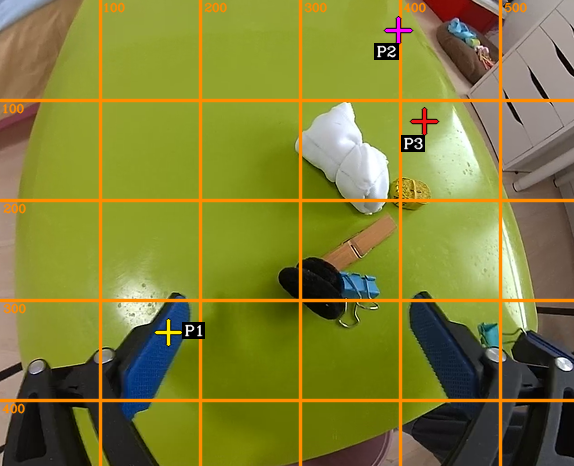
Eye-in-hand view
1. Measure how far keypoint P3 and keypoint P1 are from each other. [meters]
0.254
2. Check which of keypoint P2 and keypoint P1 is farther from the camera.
keypoint P2
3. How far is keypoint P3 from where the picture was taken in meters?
0.219
